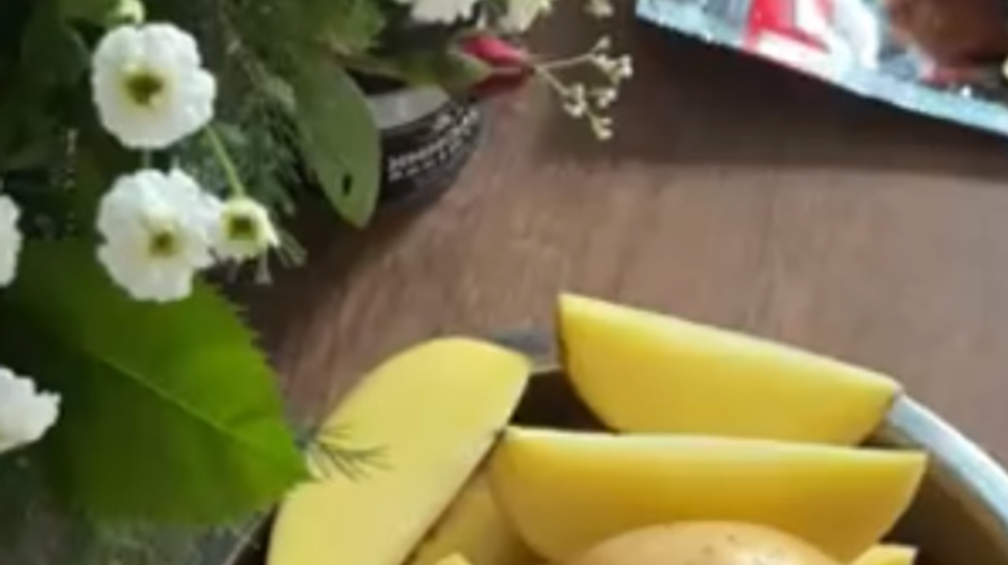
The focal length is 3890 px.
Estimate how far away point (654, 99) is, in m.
0.955
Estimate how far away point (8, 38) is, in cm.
67.9
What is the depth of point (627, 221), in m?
0.938
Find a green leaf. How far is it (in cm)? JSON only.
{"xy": [339, 137], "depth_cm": 74.0}
